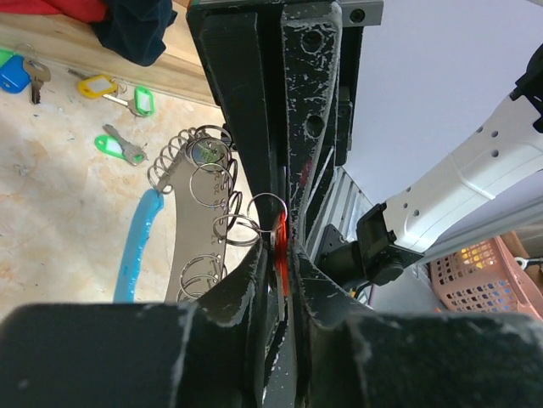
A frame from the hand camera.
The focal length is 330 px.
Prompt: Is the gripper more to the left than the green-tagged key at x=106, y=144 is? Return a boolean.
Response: false

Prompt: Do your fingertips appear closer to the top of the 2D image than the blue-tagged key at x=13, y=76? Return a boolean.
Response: false

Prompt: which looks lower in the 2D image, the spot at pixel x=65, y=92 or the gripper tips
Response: the gripper tips

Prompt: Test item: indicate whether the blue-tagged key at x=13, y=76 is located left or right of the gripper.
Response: left

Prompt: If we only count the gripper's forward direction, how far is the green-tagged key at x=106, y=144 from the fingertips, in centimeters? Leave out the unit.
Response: 18.6

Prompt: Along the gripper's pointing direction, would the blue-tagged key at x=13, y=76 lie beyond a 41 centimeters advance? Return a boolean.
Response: false

